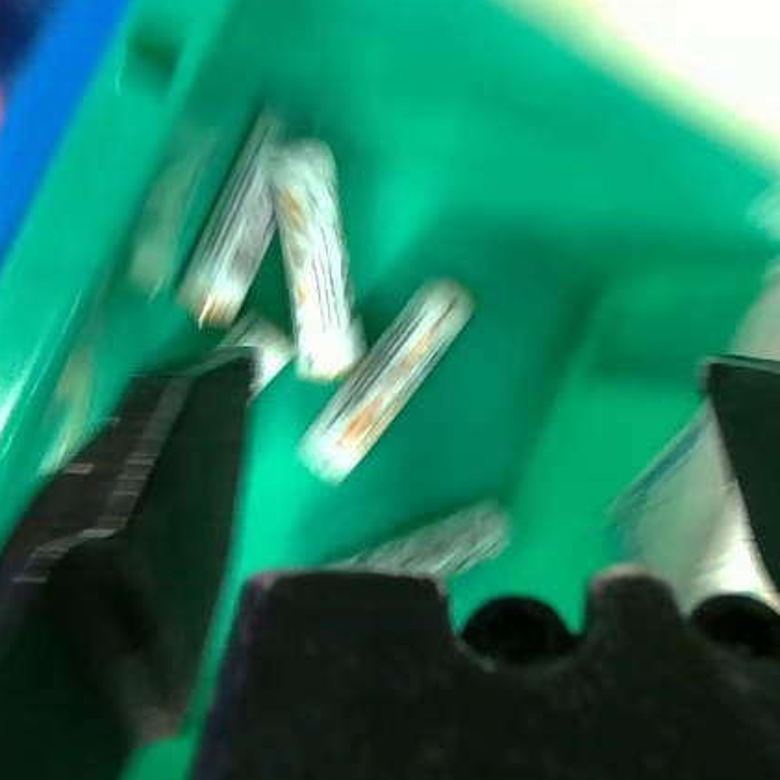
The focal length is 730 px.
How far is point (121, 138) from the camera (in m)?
0.096
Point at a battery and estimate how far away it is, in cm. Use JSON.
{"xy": [415, 339], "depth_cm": 20.4}
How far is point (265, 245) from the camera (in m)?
0.186
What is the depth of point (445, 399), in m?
0.214
